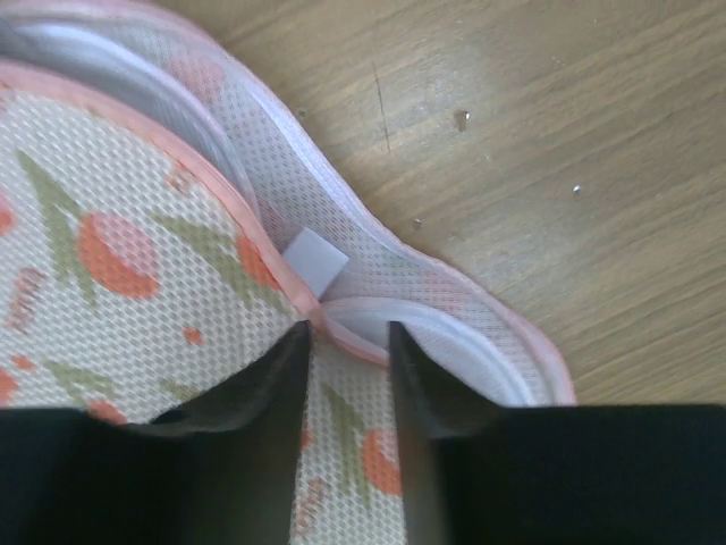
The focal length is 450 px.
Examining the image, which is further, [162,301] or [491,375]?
[491,375]

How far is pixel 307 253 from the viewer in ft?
0.58

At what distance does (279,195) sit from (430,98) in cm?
7.5

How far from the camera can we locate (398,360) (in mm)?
115

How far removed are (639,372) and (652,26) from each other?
153 millimetres

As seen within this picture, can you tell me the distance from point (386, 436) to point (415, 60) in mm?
147

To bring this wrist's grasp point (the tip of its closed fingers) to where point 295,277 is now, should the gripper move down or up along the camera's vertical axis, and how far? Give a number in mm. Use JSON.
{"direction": "up", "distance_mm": 19}

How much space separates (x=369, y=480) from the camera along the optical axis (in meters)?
0.16

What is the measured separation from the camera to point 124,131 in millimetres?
129

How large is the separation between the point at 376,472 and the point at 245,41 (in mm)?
173

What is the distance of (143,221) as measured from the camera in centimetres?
13.4

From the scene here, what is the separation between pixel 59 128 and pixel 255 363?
0.09 metres

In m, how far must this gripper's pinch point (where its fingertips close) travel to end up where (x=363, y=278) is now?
0.04

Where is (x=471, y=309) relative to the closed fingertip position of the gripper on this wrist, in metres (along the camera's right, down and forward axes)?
(0.049, -0.006, 0.033)

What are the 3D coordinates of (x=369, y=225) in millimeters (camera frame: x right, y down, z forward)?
(1, -19, 175)

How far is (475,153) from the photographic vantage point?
18.9 centimetres

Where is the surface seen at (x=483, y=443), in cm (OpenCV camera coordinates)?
(1.0, 1.4, 3.7)

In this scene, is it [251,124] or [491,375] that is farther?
[491,375]

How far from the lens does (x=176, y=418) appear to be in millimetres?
73

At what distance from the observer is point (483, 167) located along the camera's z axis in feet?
0.62

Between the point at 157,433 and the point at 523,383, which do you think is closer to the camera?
the point at 157,433

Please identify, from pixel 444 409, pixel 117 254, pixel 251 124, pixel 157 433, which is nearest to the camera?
pixel 157 433

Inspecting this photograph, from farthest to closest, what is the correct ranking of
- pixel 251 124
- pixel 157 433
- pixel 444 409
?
pixel 251 124
pixel 444 409
pixel 157 433

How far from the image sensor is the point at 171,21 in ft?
0.48

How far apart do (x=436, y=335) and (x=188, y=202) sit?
10.4 cm

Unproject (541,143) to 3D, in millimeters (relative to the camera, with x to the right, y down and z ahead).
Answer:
(75, -56, 189)

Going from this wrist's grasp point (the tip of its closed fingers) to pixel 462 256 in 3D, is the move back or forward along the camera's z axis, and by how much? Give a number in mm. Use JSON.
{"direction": "forward", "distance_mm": 49}
